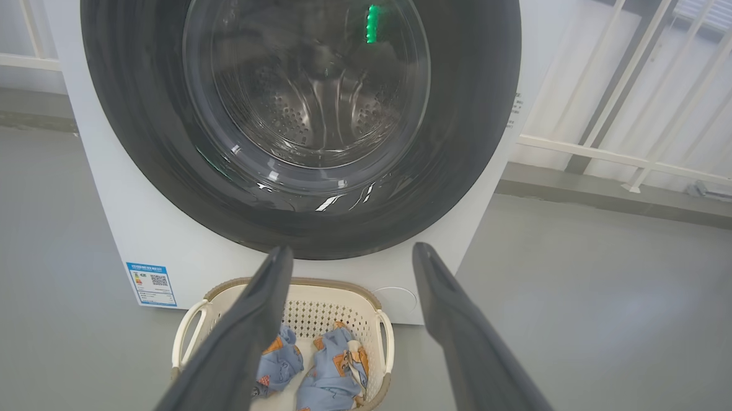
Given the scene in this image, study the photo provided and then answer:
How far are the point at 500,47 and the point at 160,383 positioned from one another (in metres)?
0.654

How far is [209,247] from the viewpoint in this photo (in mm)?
479

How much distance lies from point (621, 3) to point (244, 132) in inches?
50.02

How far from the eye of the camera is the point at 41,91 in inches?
44.22

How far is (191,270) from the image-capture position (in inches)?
19.81

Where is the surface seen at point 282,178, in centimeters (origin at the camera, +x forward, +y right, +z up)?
(44.6, -12.3, 3.9)

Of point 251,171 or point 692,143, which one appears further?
point 692,143

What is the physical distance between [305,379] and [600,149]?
4.892ft

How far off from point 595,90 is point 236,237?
139.8 centimetres

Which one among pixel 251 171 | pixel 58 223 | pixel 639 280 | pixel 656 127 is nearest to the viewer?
pixel 251 171

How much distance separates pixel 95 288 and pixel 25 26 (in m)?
1.042

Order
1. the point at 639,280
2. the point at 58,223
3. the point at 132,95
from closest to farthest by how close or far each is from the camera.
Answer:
the point at 132,95
the point at 58,223
the point at 639,280

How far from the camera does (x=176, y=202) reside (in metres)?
0.395

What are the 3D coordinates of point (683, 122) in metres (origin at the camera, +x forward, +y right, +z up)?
(1.157, 1.243, 0.327)

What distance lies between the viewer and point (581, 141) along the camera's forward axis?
130.1cm

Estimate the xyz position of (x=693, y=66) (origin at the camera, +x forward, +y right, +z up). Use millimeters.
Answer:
(1064, 1202, 511)

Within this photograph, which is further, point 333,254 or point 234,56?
point 333,254

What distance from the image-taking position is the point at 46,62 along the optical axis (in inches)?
38.96

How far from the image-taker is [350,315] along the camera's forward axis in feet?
1.804

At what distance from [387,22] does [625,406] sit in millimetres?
784

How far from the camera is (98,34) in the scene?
28.5 centimetres

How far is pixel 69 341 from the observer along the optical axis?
0.486 metres

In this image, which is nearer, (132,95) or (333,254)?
(132,95)
